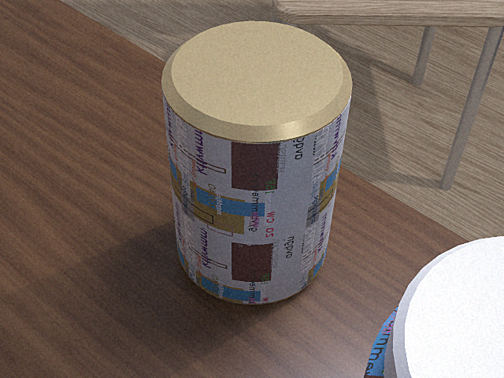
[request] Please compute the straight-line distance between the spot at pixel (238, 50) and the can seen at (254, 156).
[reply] 2.0 inches
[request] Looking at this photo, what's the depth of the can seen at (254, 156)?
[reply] 9.6 inches
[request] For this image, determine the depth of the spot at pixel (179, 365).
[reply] 11.6 inches
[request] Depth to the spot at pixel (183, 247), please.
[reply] 12.2 inches
